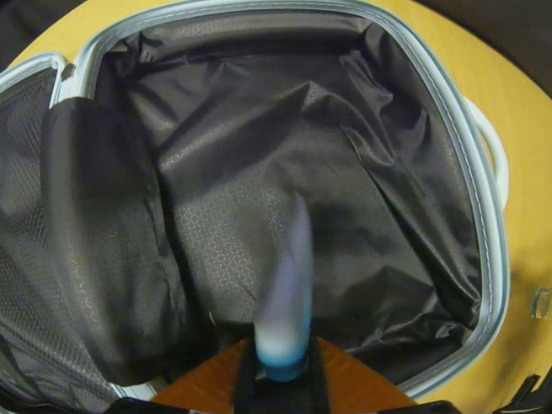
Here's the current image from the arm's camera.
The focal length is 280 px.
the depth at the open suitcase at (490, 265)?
Close to 4.8 inches.
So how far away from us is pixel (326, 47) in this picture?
About 7.2 inches from the camera.
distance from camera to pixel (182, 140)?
6.6 inches, roughly.
